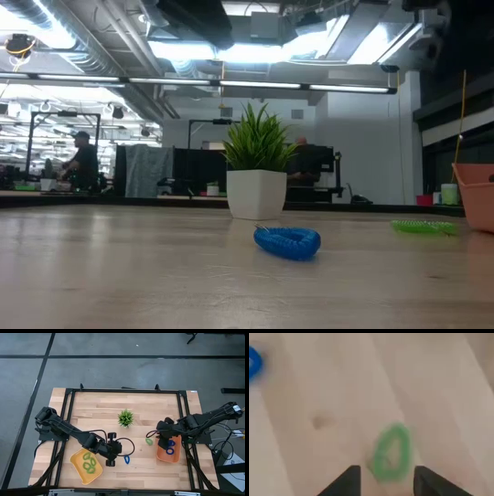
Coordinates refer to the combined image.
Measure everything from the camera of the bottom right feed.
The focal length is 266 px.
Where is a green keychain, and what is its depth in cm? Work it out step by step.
Pixel: (391, 451)
Endpoints: (390, 426), (390, 481)
Size in the image = 481 - 426 = 55 px
Physical size: about 5.7 cm
Depth = focal length * physical size / size in the image = 266 * 5.7 / 55 = 27.6 cm
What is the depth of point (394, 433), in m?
0.278
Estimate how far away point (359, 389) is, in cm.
28.9
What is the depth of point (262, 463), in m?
0.296
